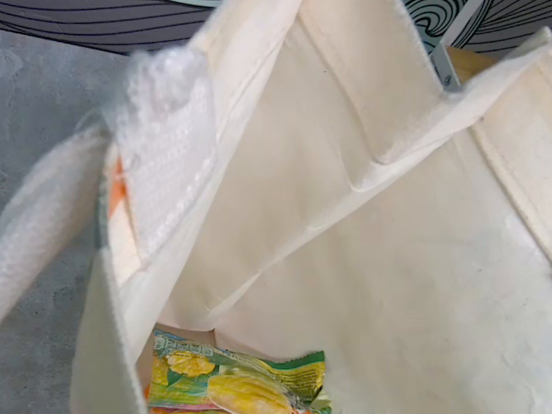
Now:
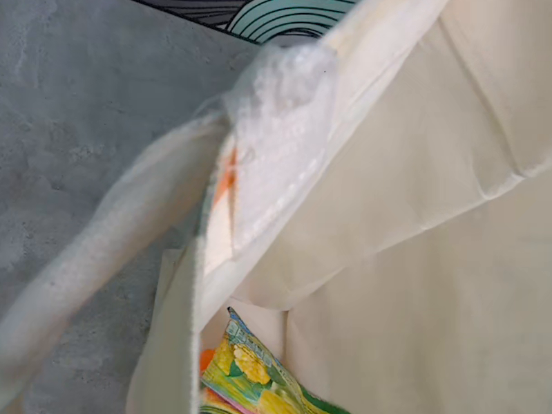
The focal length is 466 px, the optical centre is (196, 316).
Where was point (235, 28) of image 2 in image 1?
hidden
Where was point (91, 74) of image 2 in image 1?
[62, 120]
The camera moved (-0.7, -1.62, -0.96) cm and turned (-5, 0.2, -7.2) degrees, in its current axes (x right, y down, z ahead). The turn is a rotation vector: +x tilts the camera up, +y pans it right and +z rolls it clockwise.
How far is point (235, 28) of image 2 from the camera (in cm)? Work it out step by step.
In image 1: hidden, so can't triangulate
Estimated depth: about 55.7 cm
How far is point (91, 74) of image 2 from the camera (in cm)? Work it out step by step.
In image 1: (62, 120)
Lens distortion: small, but non-square pixels can throw off triangulation
Estimated depth: about 45.6 cm
